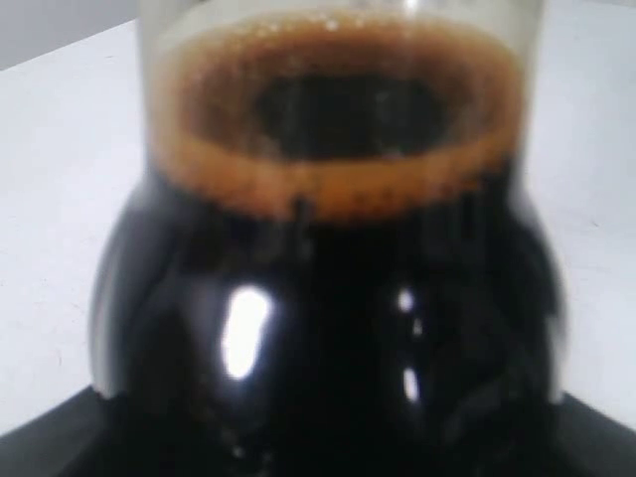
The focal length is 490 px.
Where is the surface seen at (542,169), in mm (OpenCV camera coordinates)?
(159, -33, 346)

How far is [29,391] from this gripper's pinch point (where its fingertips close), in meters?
0.197

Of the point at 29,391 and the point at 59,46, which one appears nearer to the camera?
the point at 29,391

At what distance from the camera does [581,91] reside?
1.369 feet

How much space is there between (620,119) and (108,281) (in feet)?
1.269

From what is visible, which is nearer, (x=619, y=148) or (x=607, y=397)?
(x=607, y=397)

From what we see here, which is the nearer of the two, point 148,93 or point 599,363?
point 599,363

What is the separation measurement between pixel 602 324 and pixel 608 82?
0.269 metres

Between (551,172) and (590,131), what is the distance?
0.065m

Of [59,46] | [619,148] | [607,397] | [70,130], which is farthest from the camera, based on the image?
[59,46]

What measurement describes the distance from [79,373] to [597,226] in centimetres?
30.4

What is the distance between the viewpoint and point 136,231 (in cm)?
32.0

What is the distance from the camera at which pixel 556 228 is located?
0.989 ft

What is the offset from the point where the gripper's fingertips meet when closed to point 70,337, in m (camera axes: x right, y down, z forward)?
(-0.135, 0.034, 0.148)

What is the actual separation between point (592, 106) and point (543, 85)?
0.152 feet

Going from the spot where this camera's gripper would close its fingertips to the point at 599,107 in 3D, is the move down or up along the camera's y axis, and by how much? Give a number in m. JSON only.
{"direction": "up", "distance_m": 0.119}

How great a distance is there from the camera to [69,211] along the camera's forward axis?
35.1 centimetres

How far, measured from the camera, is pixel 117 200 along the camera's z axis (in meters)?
0.356

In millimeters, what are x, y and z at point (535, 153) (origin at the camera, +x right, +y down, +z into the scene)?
(160, -46, 360)

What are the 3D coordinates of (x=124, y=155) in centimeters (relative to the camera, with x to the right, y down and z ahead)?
(-15.5, -4.9, 39.7)

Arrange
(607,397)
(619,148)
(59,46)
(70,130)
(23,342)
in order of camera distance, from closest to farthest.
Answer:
(607,397), (23,342), (619,148), (70,130), (59,46)

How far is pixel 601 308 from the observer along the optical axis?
0.254 m

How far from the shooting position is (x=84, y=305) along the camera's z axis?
284 mm

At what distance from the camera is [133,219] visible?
1.084 feet

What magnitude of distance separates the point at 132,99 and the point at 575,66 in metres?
0.409

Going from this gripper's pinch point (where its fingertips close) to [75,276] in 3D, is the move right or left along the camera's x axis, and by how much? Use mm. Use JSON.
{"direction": "left", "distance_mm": 149}

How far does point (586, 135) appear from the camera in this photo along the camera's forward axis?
0.371m
